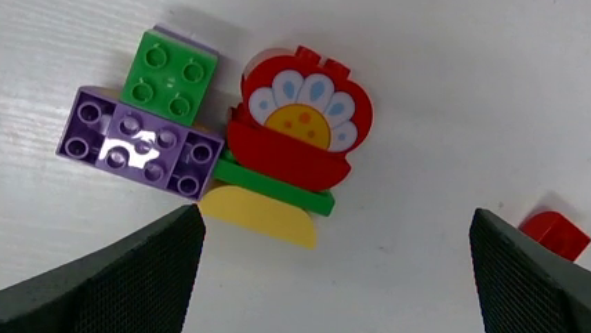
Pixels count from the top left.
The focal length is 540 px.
**Rotating the image by a half turn, which half holds the green brick at pixel x=169, y=79, left or right?
a. left b. right**
b. right

**Calling sorted(objects, key=lambda o: o.y) on pixel coordinates with y pointing down, which is first, the purple brick at pixel x=131, y=144 or the green brick at pixel x=169, y=79?
a. the green brick b. the purple brick**
a. the green brick

